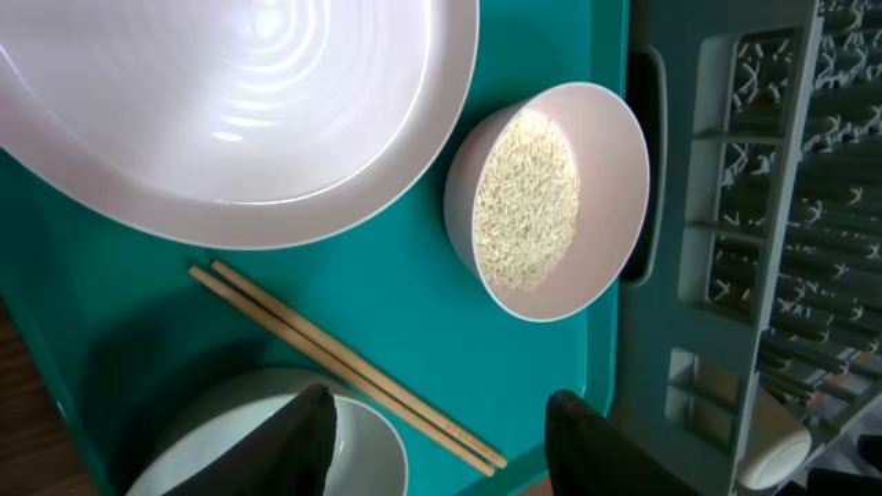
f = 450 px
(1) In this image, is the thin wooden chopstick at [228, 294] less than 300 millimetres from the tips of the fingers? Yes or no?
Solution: Yes
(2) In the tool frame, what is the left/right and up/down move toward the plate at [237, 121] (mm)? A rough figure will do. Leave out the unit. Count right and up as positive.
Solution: -82, +39
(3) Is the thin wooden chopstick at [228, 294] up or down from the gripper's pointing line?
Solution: down
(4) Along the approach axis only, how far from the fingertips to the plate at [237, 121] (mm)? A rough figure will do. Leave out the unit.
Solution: 113
